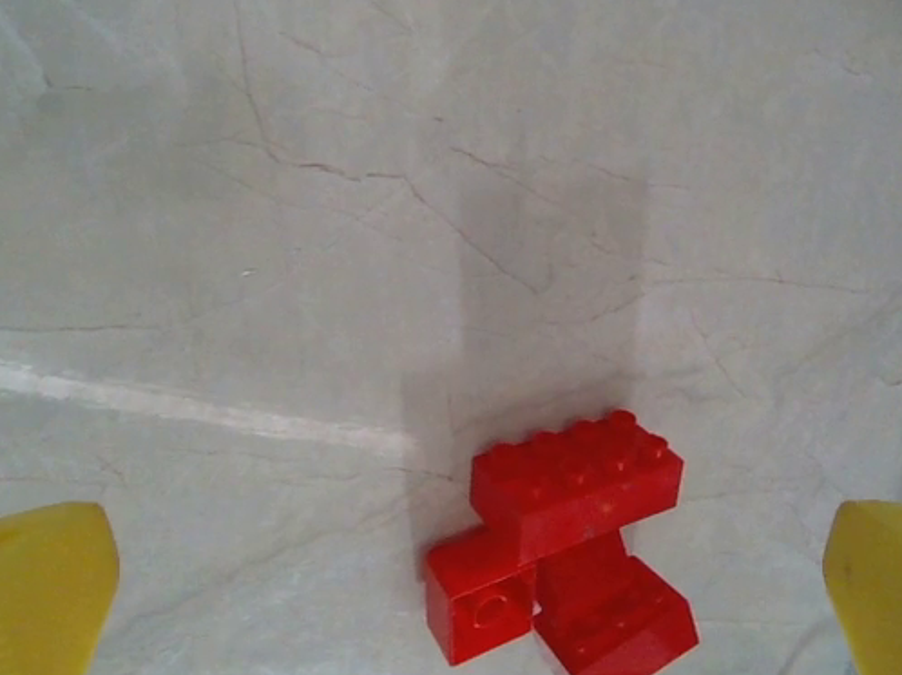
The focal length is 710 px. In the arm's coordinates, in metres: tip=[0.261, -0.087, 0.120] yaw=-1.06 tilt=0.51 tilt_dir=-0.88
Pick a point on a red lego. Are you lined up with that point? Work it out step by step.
Red lego: pixel (569, 485)
Spot straight below the gripper: (264, 280)
Gap right in the image: about 0.080 m
Gap up in the image: about -0.075 m
Image right, in the arm's axes = (cos(yaw), sin(yaw)) = (cos(-1.06), sin(-1.06)) = (0.489, -0.872)
Image up, in the arm's axes = (-sin(yaw), cos(yaw)) = (0.872, 0.489)
Move = gap right * image right + gap up * image up = 0.080 * (0.489, -0.872) + (-0.075) * (0.872, 0.489) = (-0.026, -0.106) m
Goal = tip + move = (0.261, -0.087) + (-0.026, -0.106) = (0.235, -0.193) m
Distance to move = sqrt((-0.026)^2 + (-0.106)^2) = 0.109 m
Lined up (within 0.02 m)? 0.109 >= 0.02, so no
